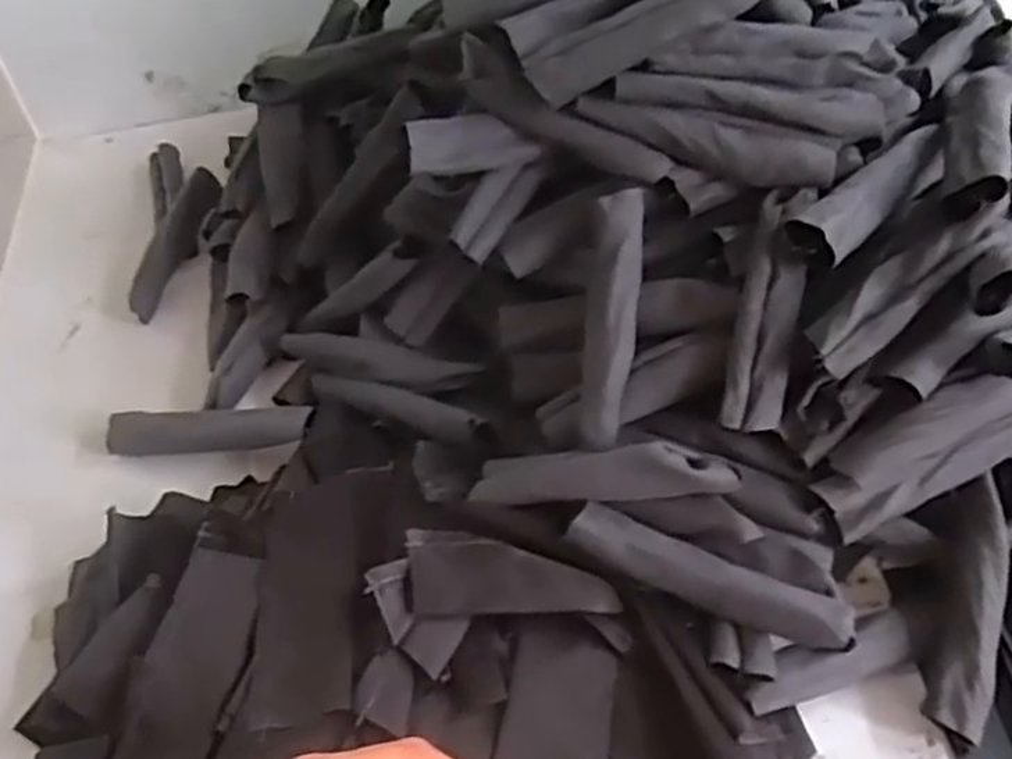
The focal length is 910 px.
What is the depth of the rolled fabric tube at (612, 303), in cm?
52.7
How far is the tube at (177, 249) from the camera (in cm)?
75.3
